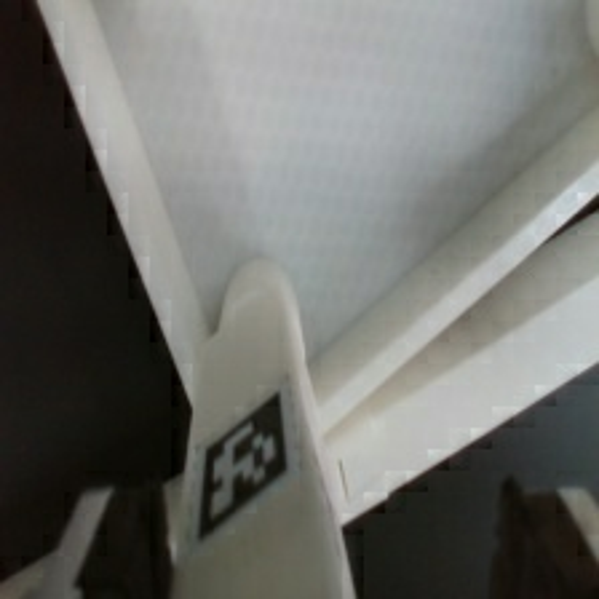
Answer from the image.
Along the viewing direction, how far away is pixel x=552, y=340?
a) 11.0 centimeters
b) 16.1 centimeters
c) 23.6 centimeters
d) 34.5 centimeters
b)
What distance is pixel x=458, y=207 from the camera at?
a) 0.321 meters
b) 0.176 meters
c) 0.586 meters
b)
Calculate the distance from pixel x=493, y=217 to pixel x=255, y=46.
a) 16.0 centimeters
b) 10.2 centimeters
b)
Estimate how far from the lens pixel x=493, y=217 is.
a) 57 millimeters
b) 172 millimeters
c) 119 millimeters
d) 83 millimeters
b)
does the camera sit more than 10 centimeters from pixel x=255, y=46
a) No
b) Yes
b)
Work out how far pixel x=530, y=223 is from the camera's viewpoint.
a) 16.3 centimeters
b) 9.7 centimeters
a)
